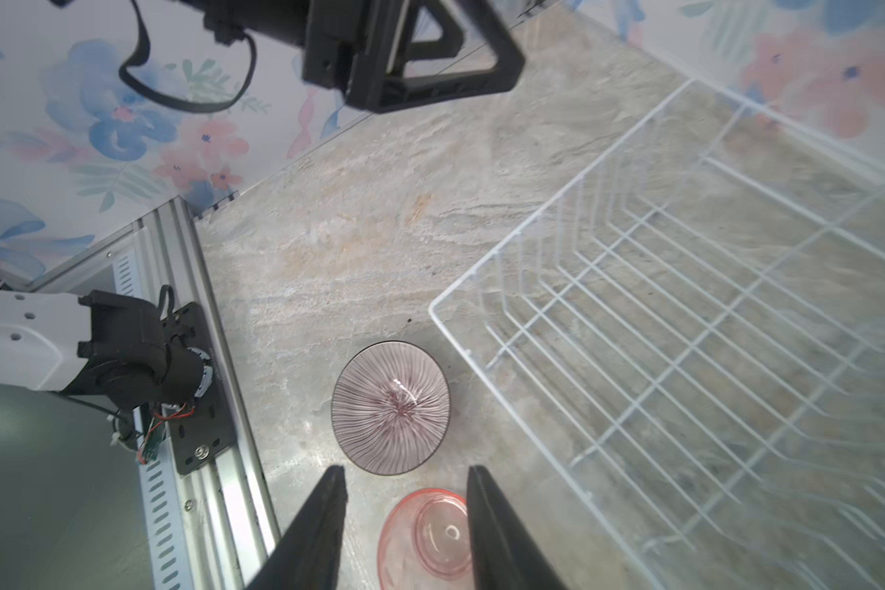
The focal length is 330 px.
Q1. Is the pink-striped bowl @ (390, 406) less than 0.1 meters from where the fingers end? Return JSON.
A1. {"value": false}

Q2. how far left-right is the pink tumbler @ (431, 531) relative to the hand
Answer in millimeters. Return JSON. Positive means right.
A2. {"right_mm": 27}

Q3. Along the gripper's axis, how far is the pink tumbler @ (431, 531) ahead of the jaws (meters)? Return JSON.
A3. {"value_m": 0.122}

